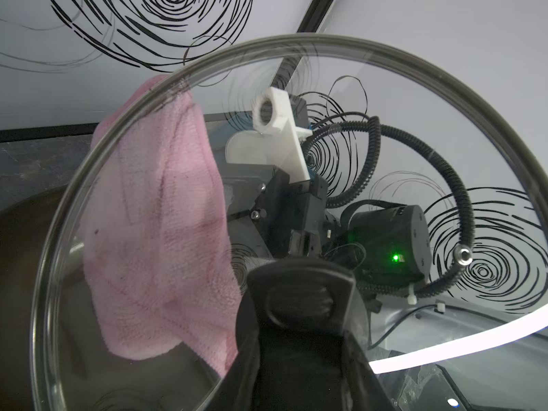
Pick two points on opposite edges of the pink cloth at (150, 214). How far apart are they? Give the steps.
Physical size ≈ 13.6 cm
Edges: (136, 121), (172, 347)
Size in pixels = √((172 - 136)² + (347 - 121)²) = 229 px
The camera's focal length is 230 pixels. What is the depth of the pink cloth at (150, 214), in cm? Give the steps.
Depth = focal length × physical size / size in pixels = 230 × 13.6 / 229 = 13.7 cm
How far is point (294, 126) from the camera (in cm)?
20.7
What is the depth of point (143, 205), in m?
0.144
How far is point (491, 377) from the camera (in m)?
0.189
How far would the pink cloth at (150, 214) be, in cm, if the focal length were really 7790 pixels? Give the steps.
Depth = focal length × physical size / size in pixels = 7790 × 13.6 / 229 = 462.6 cm
